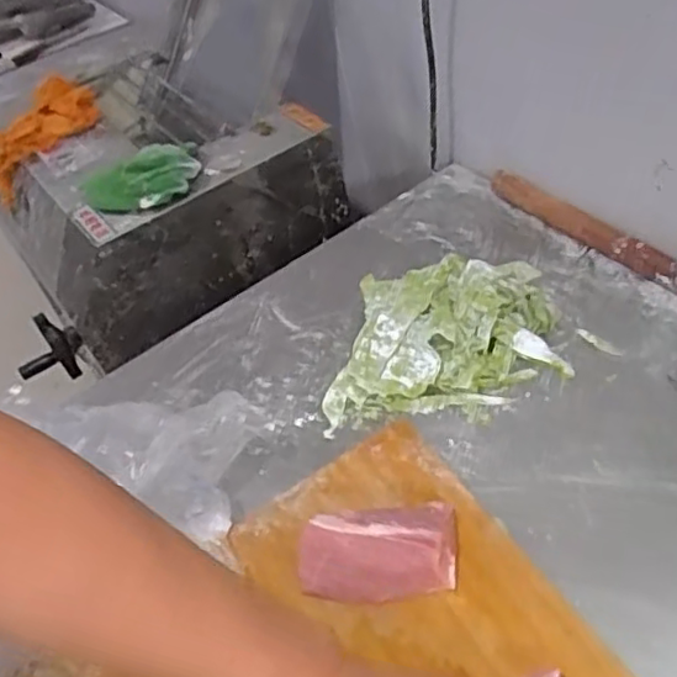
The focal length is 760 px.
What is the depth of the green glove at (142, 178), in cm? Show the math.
Endpoints: (89, 206), (193, 152)
Real span ≈ 14.9 cm
Span in the image = √((193 - 89)² + (206 - 152)²) = 117 px
Distance from the camera = focal length × real span / span in the image = 760 × 14.9 / 117 = 96.8 cm
